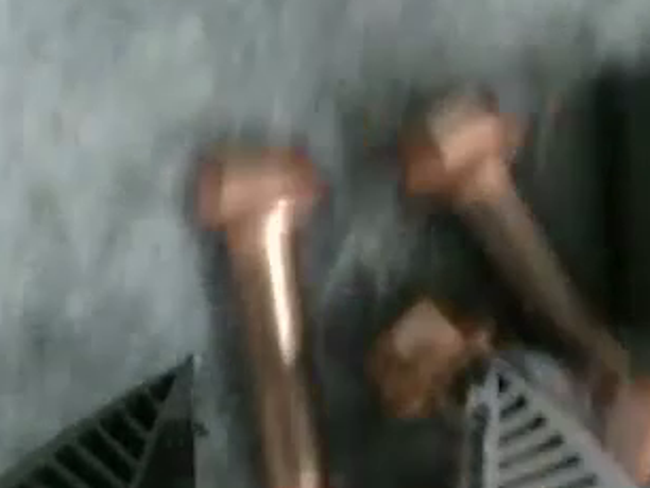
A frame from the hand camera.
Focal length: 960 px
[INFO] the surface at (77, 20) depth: 5 inches
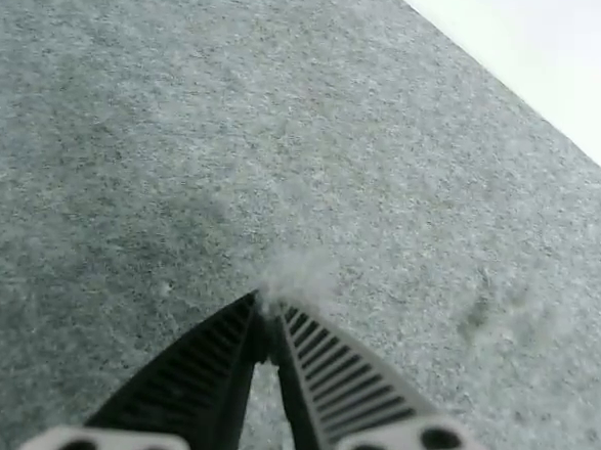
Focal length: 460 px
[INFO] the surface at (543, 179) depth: 12 inches
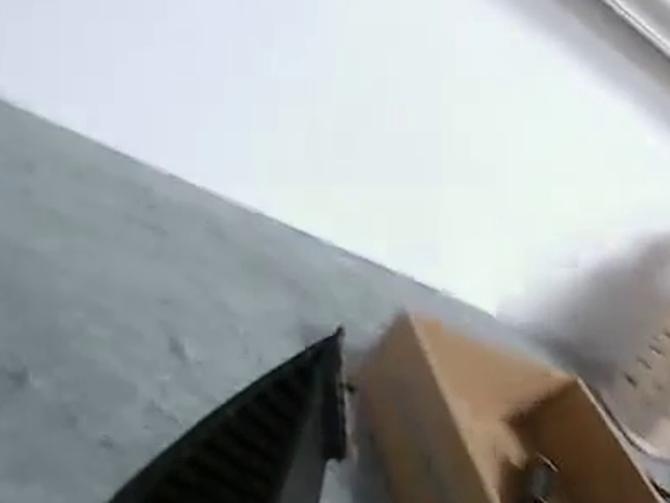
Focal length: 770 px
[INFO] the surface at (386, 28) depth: 18 inches
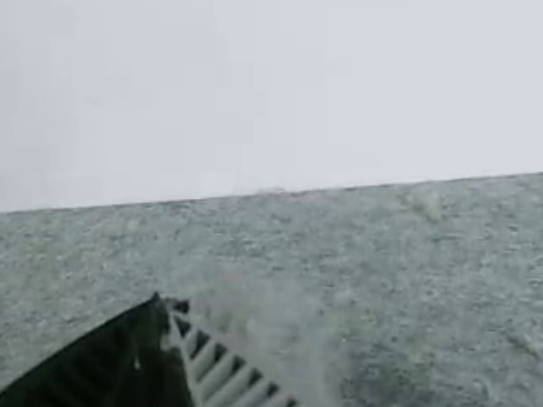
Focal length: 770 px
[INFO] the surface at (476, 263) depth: 16 inches
